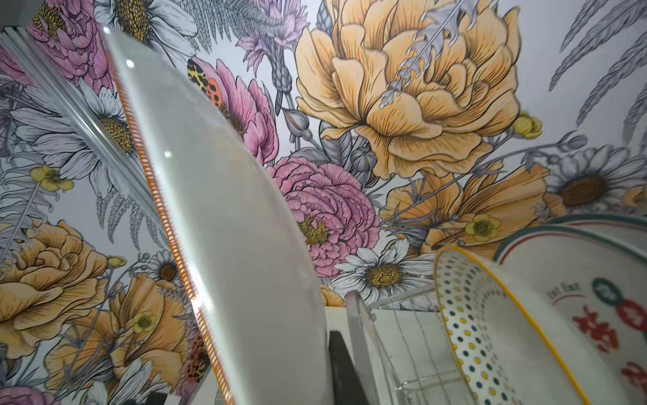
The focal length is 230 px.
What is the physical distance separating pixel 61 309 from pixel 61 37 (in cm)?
58.0

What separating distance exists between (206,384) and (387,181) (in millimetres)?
795

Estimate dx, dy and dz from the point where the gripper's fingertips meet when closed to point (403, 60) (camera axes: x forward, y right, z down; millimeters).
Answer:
(256, 135, -274)

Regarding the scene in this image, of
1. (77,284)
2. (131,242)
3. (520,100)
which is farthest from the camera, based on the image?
(131,242)

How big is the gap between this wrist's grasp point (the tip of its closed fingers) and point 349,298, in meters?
0.161

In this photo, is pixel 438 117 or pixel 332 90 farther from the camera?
pixel 332 90

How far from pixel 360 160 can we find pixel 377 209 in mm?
116

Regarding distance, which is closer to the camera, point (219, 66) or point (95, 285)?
point (219, 66)

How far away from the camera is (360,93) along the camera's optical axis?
15.47 inches

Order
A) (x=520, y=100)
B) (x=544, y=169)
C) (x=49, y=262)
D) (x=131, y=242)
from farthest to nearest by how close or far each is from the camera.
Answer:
(x=131, y=242) → (x=49, y=262) → (x=544, y=169) → (x=520, y=100)

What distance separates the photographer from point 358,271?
0.632 meters

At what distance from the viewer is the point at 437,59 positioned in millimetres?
336

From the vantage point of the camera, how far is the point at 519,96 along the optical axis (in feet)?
1.082

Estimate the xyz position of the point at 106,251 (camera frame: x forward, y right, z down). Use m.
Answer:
(0.617, -0.575, 0.093)

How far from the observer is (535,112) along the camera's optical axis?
1.092 ft

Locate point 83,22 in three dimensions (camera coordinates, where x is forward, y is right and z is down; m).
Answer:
(0.476, -0.488, -0.377)

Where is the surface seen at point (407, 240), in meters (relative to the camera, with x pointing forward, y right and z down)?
(0.523, 0.209, 0.056)

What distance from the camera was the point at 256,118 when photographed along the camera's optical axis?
0.479 metres

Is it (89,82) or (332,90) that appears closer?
(332,90)

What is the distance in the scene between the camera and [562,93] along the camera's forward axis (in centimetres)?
31.4

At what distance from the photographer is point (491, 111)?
34.9 cm

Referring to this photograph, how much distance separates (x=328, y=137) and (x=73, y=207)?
26.01 inches

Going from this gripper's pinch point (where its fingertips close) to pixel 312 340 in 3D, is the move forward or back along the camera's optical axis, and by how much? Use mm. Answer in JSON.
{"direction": "back", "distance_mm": 30}

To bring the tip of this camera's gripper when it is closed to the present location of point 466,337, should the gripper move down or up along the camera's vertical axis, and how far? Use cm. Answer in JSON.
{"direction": "down", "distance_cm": 8.1}

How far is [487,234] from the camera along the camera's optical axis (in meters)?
0.455

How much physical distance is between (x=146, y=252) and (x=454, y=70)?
875 millimetres

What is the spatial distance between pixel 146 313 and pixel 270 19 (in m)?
0.785
